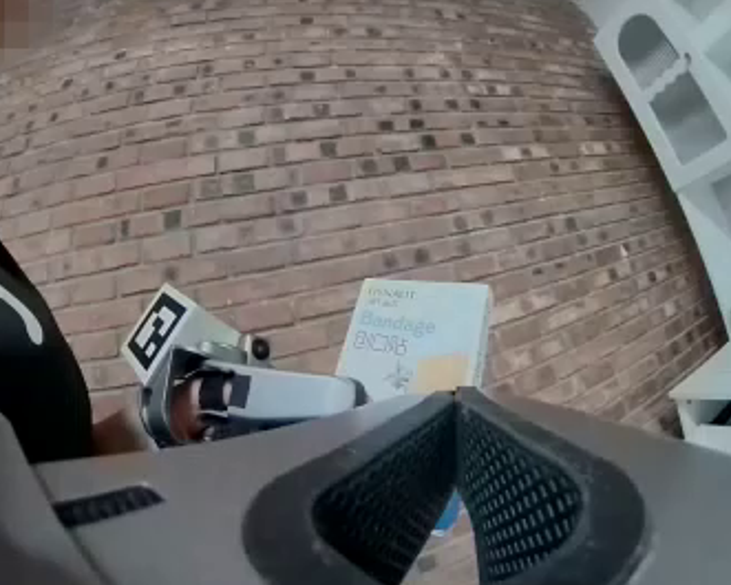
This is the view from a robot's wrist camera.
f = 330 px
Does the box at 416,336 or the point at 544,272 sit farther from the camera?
The point at 544,272.
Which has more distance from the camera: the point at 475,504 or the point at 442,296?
The point at 442,296.
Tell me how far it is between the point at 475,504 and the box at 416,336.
0.105 metres.
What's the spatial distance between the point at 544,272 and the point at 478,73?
0.655 metres.
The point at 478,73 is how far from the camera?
0.850 metres.
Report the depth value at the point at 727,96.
0.442 metres.
